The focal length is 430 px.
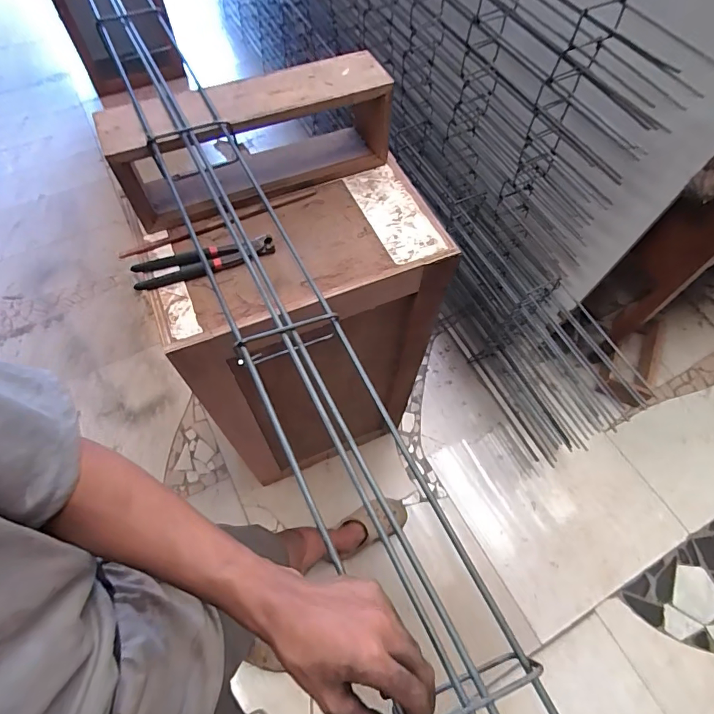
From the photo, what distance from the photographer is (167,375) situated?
1.60m

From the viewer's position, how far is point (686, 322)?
1.77m

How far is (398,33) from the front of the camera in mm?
1668

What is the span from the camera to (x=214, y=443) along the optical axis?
1.52m

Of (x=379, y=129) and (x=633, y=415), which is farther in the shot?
(x=633, y=415)

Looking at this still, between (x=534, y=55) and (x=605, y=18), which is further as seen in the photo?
(x=534, y=55)

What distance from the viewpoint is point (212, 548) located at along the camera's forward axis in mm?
336

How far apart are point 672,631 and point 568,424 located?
636 mm

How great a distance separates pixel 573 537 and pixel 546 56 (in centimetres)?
139.8

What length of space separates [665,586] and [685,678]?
0.23 m

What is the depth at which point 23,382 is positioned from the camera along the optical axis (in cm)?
31.3

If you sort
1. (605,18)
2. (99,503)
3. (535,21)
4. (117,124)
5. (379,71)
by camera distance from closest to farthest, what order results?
(99,503) → (117,124) → (379,71) → (605,18) → (535,21)

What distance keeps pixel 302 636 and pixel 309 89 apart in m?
0.74

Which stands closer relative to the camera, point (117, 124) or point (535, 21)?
point (117, 124)

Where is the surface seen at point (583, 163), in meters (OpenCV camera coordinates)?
(0.593, -0.506, 1.134)

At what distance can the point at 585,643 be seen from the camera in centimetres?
121.7

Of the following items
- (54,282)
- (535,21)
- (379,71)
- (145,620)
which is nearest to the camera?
(145,620)

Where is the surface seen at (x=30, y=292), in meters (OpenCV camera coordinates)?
(-1.410, -0.279, 1.871)

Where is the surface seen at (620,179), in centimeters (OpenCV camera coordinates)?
(66.0, -44.4, 108.4)

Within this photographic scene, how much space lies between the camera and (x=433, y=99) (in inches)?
63.43

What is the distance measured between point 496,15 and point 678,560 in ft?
5.47

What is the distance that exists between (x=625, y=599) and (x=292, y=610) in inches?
54.87

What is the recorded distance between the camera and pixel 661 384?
5.358 ft
